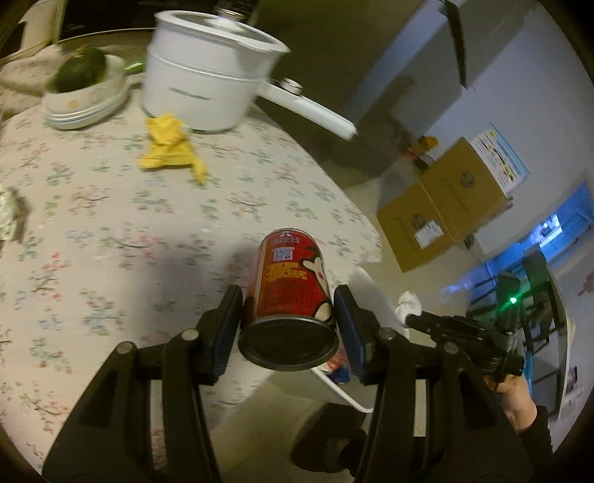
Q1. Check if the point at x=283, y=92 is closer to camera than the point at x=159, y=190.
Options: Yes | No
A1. No

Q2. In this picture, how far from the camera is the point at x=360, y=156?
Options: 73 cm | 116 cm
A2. 73 cm

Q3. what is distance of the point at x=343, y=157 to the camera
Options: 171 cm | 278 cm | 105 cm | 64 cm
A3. 64 cm

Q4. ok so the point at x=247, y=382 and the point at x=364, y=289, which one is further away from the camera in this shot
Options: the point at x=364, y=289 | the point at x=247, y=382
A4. the point at x=364, y=289

